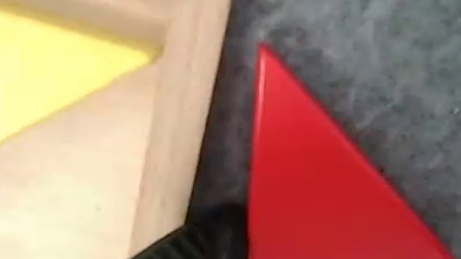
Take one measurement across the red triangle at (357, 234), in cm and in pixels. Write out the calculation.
Physical span ≈ 4.1 cm
Edges: (248, 228), (439, 240)
Apparent span = √((439 − 248)² + (240 − 228)²) = 191 px
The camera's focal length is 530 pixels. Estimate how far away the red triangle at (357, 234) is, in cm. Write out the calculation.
Depth = focal length × physical span ÷ apparent span = 530 × 4.1 ÷ 191 = 11.4 cm
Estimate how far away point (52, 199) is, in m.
0.114
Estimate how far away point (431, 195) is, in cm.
11.5
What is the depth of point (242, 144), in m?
0.111
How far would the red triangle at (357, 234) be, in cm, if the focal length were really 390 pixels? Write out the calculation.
Depth = focal length × physical span ÷ apparent span = 390 × 4.1 ÷ 191 = 8.4 cm
